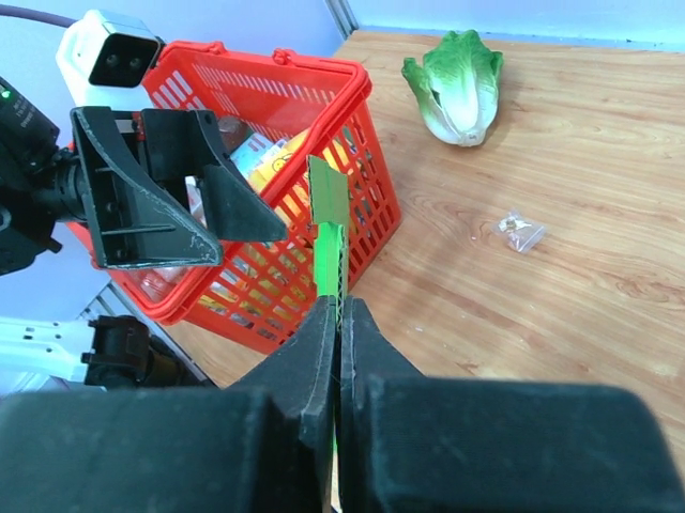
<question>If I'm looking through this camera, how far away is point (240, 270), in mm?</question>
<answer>Around 446 millimeters</answer>
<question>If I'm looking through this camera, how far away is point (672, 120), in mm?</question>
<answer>Around 548 millimeters</answer>
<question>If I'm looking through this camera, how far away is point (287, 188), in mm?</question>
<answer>Around 436 millimeters</answer>
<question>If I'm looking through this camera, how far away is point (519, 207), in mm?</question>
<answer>Around 576 millimeters</answer>
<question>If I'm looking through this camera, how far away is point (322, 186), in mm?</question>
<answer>Around 140 millimeters</answer>
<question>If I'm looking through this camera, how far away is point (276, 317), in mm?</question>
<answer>Around 528 millimeters</answer>
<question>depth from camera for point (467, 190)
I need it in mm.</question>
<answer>Around 624 millimeters</answer>
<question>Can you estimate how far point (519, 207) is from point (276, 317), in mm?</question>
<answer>Around 329 millimeters</answer>
